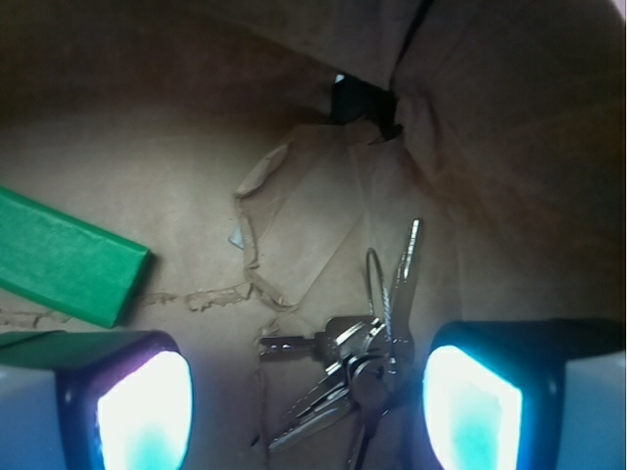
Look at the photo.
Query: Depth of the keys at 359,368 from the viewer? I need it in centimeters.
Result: 12.4cm
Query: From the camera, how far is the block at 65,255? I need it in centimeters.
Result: 10.0cm
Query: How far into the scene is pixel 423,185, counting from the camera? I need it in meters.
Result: 0.127m
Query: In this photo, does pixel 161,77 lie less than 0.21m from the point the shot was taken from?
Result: yes
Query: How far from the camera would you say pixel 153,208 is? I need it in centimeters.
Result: 12.3cm
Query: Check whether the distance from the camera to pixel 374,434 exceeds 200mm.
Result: no
